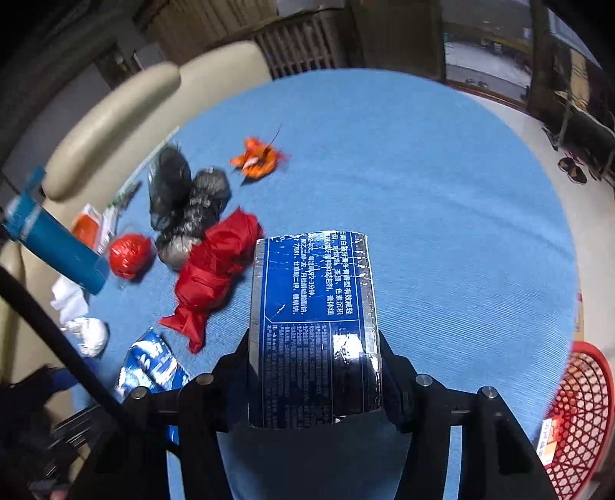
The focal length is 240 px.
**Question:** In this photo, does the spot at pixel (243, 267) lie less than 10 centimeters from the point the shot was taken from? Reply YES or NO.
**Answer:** NO.

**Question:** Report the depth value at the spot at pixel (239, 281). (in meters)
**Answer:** It's roughly 0.186 meters from the lens.

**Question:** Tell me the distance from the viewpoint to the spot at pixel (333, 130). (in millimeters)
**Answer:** It's 263 millimeters away.

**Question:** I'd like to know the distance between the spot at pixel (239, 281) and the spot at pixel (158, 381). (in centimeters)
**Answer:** The distance is about 11.1 centimeters.

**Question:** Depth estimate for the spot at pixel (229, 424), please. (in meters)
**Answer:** Approximately 0.063 meters.

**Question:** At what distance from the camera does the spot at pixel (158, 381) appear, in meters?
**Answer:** The spot at pixel (158, 381) sits about 0.146 meters away.

